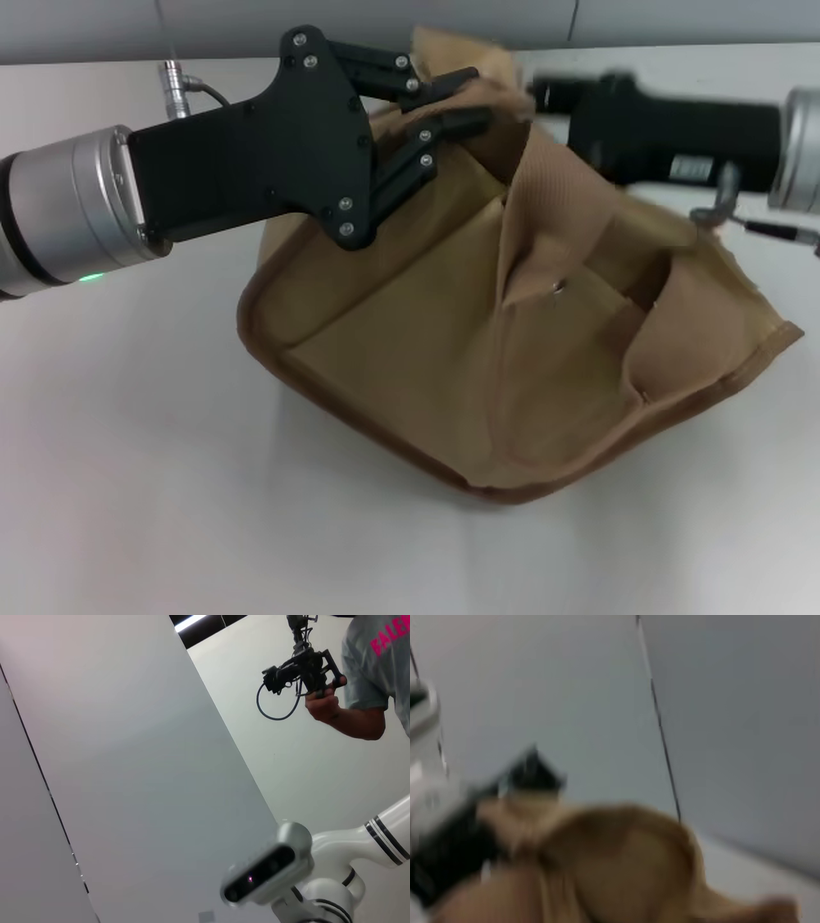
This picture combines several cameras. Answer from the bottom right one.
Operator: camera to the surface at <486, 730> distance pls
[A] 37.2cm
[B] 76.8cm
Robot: B
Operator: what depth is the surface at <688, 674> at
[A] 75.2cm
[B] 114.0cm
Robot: A
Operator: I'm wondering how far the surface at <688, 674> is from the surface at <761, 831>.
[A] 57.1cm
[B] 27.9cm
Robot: B
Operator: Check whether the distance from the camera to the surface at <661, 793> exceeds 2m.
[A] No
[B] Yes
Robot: A
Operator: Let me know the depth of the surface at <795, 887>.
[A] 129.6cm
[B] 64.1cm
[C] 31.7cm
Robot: B
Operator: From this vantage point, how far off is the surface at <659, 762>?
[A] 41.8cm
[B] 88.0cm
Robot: B
